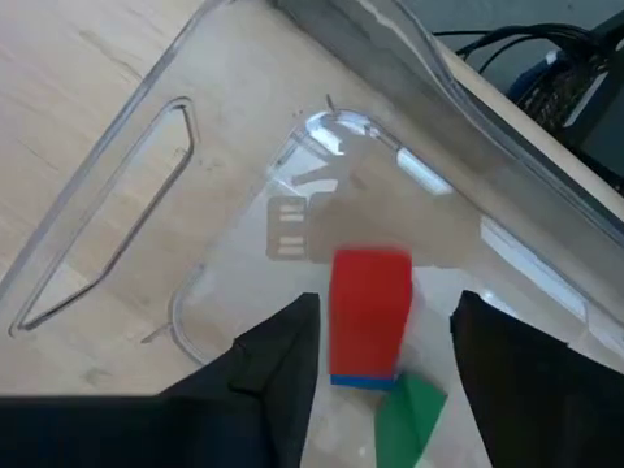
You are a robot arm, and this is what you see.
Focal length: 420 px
Which is nearer the gripper: the blue block at (356, 381), or the red block at (369, 313)?
the red block

